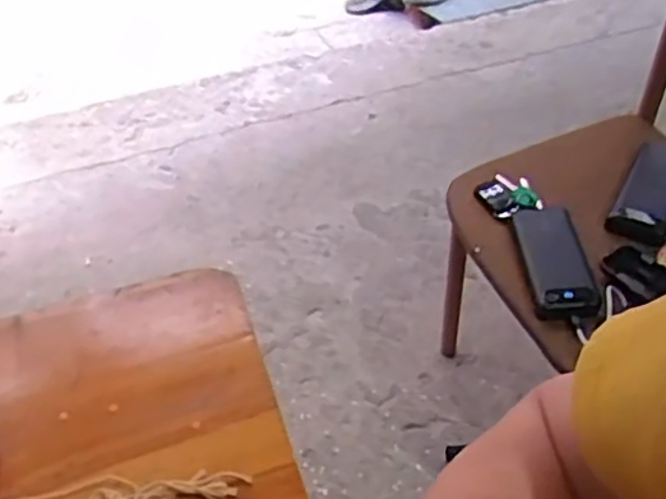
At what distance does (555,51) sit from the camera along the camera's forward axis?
185.9 cm

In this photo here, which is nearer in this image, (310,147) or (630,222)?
(630,222)

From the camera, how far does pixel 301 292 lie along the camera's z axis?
1.382m

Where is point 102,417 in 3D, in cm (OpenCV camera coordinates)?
(-13.9, 10.2, 46.1)

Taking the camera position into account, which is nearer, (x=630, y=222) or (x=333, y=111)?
(x=630, y=222)

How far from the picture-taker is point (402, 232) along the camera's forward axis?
1.489 meters

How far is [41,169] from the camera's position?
160.8cm

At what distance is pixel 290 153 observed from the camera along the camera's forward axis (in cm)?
160.5

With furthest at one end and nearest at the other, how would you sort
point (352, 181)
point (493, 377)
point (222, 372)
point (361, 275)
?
point (352, 181) > point (361, 275) > point (493, 377) > point (222, 372)

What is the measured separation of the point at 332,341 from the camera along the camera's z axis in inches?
52.02

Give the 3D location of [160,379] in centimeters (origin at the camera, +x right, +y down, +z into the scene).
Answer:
(-10.8, 8.2, 47.9)

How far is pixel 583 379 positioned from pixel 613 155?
0.744m

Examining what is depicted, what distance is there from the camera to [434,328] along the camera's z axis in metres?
1.353

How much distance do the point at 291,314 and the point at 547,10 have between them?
3.902ft

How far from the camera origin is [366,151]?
5.296 feet

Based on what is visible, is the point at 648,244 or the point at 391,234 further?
the point at 391,234

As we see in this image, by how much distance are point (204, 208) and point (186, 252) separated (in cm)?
10.7

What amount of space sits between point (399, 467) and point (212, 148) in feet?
2.671

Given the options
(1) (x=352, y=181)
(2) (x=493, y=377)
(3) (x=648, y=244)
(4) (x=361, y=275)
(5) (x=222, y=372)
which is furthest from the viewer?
(1) (x=352, y=181)

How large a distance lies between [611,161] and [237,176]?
2.617 ft

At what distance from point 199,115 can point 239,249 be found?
0.428m

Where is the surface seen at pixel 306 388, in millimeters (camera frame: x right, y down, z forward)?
(-43, 230, 1261)

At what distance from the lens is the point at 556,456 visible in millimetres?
387
